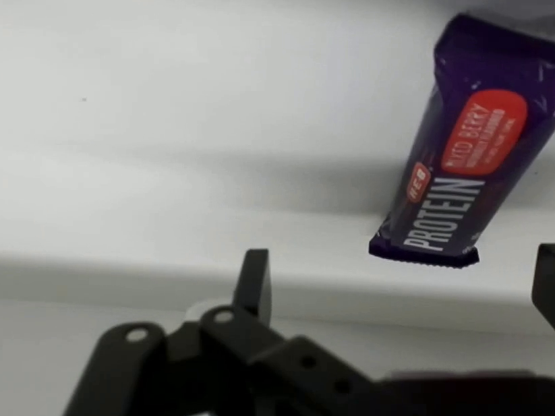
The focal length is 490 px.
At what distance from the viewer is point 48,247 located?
28.6 centimetres

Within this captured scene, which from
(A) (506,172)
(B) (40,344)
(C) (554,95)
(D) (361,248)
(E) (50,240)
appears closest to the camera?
(C) (554,95)

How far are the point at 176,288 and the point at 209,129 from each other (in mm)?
161

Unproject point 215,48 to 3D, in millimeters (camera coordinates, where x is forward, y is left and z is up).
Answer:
(146, 18, 47)

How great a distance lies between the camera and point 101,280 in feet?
1.043

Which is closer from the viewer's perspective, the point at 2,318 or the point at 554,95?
the point at 554,95

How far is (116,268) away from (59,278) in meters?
0.048

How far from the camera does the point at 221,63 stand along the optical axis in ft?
0.495

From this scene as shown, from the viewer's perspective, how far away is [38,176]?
221 mm

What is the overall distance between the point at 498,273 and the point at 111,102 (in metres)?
0.209

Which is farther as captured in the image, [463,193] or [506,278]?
[506,278]

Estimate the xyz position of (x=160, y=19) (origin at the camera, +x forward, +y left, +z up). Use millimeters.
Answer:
(139, 32, 52)

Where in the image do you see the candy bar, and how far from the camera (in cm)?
(466,154), 15.5 cm

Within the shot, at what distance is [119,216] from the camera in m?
0.245

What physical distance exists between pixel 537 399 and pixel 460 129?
0.278 ft

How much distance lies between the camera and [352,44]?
0.140m

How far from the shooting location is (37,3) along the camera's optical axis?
137 mm

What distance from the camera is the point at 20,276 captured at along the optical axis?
12.75 inches
